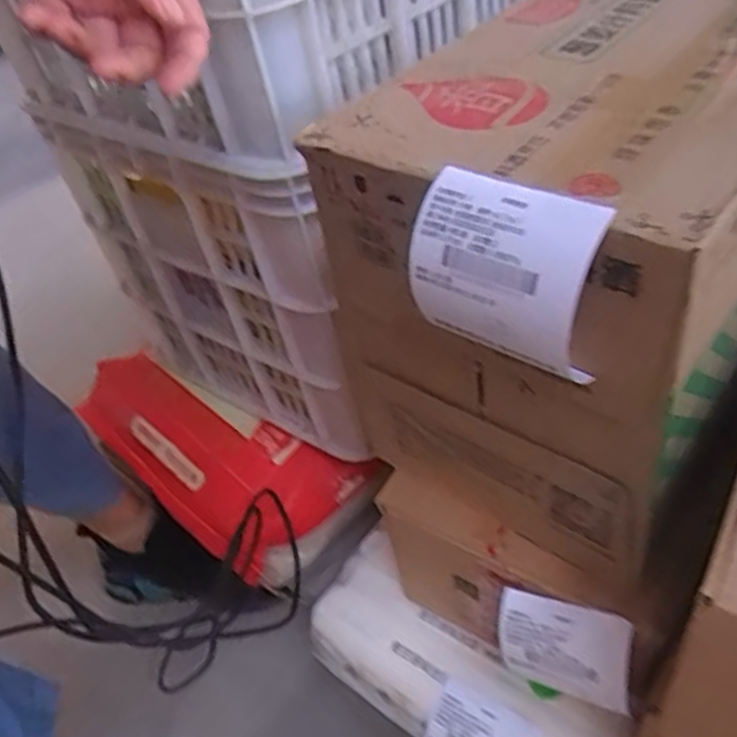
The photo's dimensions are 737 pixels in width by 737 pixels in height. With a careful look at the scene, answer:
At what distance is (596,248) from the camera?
0.868 feet

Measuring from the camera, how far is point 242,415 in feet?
2.444

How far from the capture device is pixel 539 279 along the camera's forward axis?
0.273 metres

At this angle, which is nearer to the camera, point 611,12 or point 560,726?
point 611,12

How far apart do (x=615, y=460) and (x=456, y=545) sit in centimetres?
15.1

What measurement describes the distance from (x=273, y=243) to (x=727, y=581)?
38.6 cm

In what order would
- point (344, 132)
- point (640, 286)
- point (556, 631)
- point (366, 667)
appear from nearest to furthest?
point (640, 286), point (344, 132), point (556, 631), point (366, 667)

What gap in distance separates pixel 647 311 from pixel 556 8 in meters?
0.266

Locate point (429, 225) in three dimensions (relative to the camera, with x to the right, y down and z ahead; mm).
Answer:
(27, -60, 302)

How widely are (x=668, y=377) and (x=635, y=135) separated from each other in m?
0.109

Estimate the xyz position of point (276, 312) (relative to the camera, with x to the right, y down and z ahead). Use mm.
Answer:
(-72, -44, 585)

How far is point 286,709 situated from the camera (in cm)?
76.0

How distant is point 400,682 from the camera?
52.8cm

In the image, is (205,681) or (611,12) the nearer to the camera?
(611,12)

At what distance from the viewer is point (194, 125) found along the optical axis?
51.1 centimetres

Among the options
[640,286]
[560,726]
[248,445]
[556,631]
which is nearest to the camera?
[640,286]

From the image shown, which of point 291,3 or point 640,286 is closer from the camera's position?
point 640,286

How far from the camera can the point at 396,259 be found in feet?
1.184

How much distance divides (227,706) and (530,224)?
673 millimetres

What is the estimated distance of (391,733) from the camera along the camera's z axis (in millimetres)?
732

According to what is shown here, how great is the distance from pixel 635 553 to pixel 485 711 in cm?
19.2

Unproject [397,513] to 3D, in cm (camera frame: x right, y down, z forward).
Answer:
(2.1, 10.0, 48.6)

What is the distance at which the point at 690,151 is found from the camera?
0.288m
